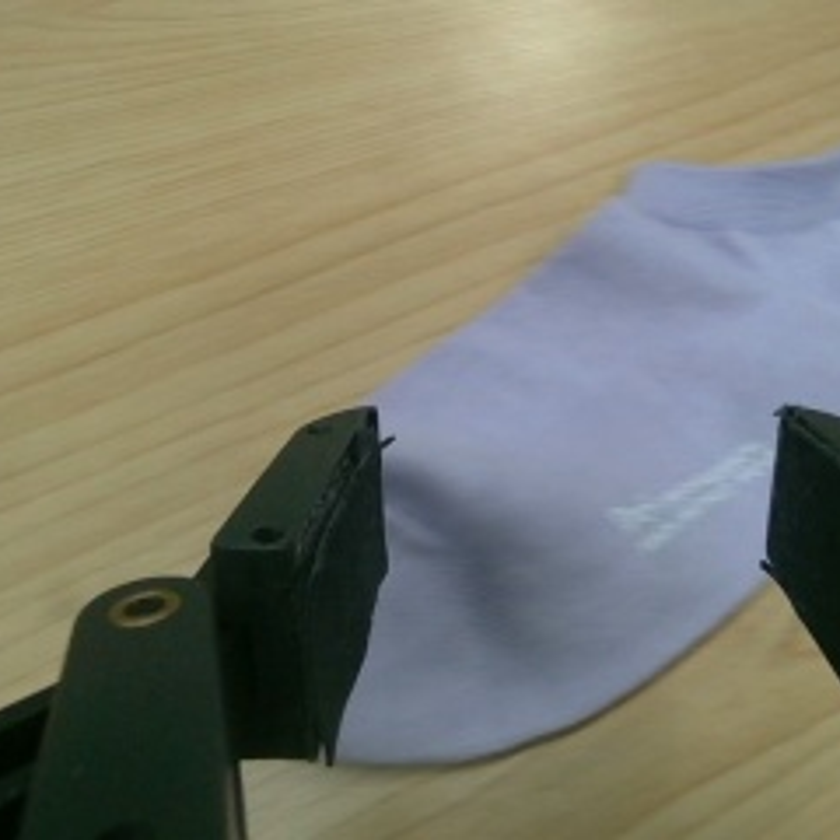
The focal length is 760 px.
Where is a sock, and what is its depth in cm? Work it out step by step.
Position in the image: (754, 288)
Edge pixels: (489, 312), (736, 603)
Apparent size = sqrt((736 - 489)^2 + (603 - 312)^2) = 382 px
Actual size ≈ 7.9 cm
Distance = focal length * actual size / apparent size = 760 * 7.9 / 382 = 15.7 cm
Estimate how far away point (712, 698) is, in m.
0.138
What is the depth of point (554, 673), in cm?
13.4
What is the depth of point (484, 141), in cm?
19.9
